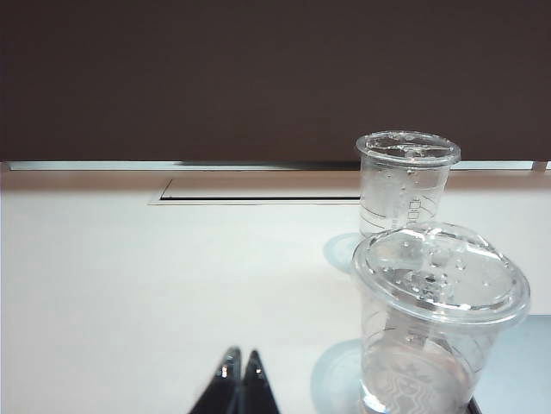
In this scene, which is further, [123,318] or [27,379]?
[123,318]

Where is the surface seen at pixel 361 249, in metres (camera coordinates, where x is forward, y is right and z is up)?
(0.238, 0.048, -0.025)

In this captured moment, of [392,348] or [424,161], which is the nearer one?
[392,348]

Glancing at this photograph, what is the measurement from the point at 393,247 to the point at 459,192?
472 mm

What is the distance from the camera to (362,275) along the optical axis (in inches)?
8.55

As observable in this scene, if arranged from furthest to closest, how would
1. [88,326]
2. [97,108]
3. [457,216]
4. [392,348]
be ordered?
1. [97,108]
2. [457,216]
3. [88,326]
4. [392,348]

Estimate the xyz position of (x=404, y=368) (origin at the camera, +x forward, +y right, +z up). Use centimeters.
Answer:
(21.7, 6.7, -8.9)

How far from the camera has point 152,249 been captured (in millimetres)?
478

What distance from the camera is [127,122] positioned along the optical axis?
67.9 centimetres

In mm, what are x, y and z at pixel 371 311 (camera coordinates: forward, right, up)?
(223, 51, -59)

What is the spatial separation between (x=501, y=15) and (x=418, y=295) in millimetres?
584

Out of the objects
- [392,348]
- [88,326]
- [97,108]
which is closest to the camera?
[392,348]

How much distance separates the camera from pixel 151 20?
1.960 feet

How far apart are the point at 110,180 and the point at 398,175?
1.734 feet

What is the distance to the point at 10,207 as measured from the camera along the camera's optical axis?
1.923ft

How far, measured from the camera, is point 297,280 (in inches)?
16.61

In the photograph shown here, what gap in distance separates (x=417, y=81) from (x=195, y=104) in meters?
0.373

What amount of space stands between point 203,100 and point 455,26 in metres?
0.415

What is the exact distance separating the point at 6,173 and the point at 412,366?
774 mm

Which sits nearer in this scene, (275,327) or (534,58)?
(275,327)

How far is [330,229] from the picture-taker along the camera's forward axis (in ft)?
1.733

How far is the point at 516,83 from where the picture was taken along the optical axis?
0.652m

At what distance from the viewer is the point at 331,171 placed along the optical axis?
738mm
